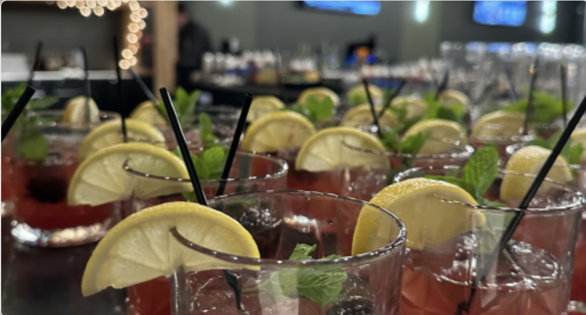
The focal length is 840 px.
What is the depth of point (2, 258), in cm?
46.4
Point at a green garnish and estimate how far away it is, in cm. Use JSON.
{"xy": [307, 280], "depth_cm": 28.7}
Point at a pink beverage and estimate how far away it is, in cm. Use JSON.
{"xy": [53, 188], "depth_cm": 50.9}
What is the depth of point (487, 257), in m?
0.354
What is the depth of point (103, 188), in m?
0.437
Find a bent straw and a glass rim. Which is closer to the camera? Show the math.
Bent straw: pixel (183, 147), depth: about 36.2 cm
Glass rim: pixel (305, 262), depth: about 28.5 cm
Depths: 28.5 < 36.2
Closer: glass rim
